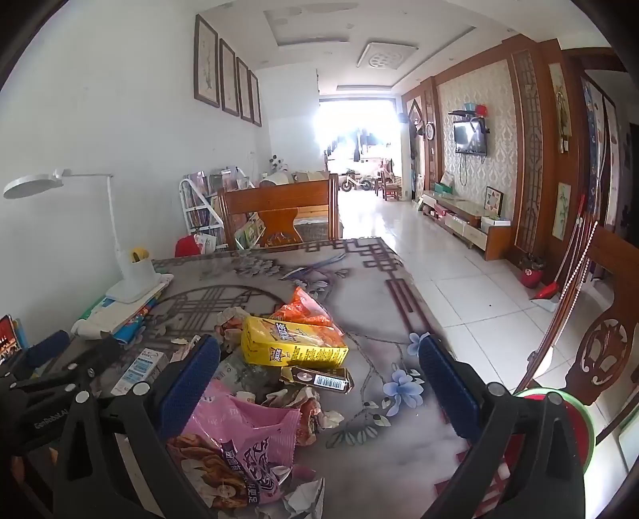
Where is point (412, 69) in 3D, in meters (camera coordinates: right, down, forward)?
(1.469, -3.173, 2.716)

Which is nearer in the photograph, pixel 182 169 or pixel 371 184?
pixel 182 169

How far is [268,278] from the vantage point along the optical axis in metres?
0.599

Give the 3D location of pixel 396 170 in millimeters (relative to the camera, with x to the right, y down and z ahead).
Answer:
(1643, -2116, 4794)

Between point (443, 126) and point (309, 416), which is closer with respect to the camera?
point (309, 416)

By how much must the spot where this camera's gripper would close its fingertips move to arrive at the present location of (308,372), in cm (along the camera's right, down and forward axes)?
(-1.4, 8.3, 13.8)

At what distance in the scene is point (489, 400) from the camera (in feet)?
0.186

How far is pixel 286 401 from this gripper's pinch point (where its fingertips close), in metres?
0.160

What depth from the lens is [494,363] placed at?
1.048m

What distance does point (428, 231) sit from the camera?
297.2 centimetres

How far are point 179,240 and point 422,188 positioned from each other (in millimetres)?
4369

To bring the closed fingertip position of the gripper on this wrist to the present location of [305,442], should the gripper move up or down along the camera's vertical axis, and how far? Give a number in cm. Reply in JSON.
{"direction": "down", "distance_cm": 14.4}

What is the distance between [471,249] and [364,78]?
345.7cm

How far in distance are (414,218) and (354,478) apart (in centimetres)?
381.0

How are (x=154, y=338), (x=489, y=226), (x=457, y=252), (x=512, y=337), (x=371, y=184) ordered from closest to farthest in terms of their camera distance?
(x=154, y=338), (x=512, y=337), (x=489, y=226), (x=457, y=252), (x=371, y=184)

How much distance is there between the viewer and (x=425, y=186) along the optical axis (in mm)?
4065

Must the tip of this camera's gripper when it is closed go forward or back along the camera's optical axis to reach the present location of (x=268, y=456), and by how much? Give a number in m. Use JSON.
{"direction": "forward", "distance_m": 0.025}

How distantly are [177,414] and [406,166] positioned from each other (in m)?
5.311

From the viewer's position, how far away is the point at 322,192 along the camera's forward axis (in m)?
0.774

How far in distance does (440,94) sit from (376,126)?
190.7 centimetres

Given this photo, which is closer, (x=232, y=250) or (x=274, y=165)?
(x=232, y=250)

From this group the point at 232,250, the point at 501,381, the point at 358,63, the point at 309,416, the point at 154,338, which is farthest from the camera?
the point at 358,63

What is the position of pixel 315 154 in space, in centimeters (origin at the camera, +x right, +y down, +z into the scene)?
(-6.2, -180.0, 355.2)

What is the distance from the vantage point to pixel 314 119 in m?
3.239

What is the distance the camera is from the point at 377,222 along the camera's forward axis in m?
3.481

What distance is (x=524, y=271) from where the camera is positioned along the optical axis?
1603 mm

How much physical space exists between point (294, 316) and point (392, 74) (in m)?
4.488
